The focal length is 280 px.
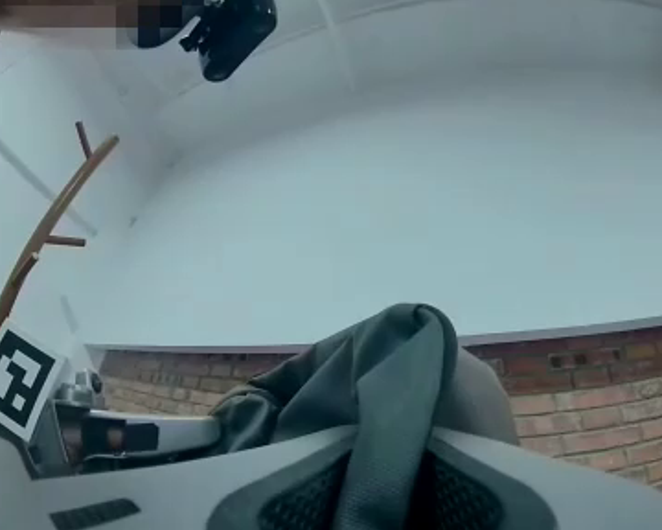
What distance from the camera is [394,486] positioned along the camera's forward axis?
7.2 centimetres

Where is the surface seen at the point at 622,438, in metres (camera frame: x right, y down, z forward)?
(0.724, 0.440, 0.381)

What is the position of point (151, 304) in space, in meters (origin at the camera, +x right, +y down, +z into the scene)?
(-0.903, 0.178, 1.324)

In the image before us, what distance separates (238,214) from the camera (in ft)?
4.555

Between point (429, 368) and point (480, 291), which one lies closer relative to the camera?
point (429, 368)

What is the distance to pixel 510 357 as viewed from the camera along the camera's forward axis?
2.124ft

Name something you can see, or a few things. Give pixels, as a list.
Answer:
- rack (41,245)

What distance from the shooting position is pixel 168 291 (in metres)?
1.312

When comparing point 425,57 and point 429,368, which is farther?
point 425,57

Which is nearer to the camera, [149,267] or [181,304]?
[181,304]

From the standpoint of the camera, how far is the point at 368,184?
110.1cm

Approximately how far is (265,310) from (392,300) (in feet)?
1.458

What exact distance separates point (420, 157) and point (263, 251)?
0.740m

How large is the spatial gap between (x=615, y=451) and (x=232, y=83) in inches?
104.77

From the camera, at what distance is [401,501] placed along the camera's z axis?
7.0cm

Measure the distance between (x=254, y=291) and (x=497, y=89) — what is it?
1551 millimetres

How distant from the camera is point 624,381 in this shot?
1.478 feet

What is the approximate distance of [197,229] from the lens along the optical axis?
4.917 ft
